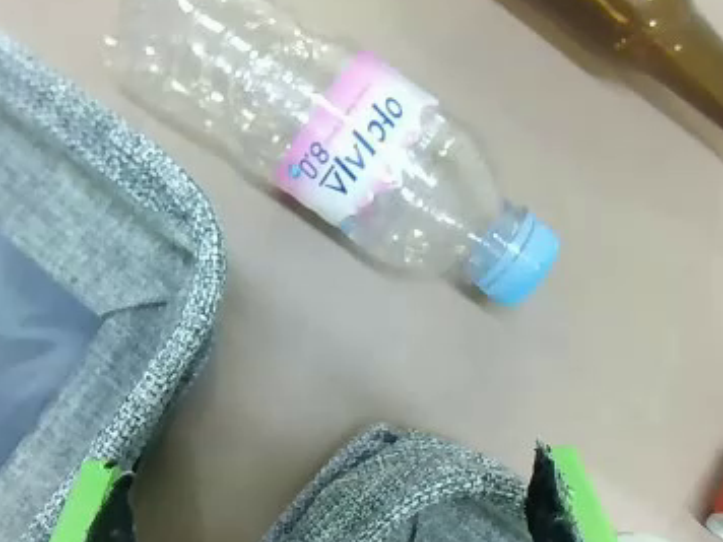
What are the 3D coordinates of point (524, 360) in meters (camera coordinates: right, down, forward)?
(0.064, 0.035, 0.281)

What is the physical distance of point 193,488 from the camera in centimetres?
24.6

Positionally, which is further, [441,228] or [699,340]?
[699,340]

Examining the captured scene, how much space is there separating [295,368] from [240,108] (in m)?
0.097

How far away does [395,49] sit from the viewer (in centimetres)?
28.7

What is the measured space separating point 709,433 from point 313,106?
0.220 m

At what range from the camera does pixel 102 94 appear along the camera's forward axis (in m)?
0.259

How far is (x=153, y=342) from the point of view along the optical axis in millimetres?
232

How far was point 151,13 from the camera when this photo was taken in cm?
26.7

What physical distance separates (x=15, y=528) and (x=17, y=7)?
0.650ft

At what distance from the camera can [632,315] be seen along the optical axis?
0.964ft

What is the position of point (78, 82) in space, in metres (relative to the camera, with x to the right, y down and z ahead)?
(-0.106, -0.072, 0.258)

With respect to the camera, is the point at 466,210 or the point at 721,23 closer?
the point at 466,210

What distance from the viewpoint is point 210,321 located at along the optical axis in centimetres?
16.1

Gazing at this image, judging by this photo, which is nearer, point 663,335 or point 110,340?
point 110,340

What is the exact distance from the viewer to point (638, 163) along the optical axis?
0.306m

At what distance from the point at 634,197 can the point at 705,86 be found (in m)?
0.058
